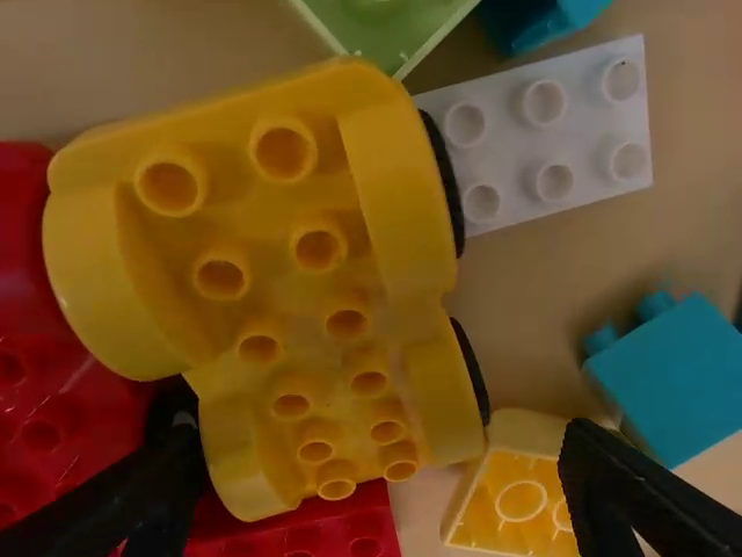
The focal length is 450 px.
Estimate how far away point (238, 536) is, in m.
0.112
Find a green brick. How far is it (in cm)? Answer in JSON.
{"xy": [383, 22], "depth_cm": 7.8}
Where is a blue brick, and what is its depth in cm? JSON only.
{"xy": [673, 377], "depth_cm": 10.7}
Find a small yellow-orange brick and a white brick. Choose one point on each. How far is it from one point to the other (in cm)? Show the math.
Small yellow-orange brick: at (510, 500), depth: about 11.3 cm
White brick: at (551, 132), depth: about 9.6 cm
Gap across the image: about 8.7 cm
Depth gap = 11.3 - 9.6 = 1.7 cm
Distance = sqrt(gap across the image^2 + depth gap^2) = sqrt(8.7^2 + 1.7^2) = 8.9 cm
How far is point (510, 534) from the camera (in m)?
0.116
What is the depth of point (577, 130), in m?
0.097
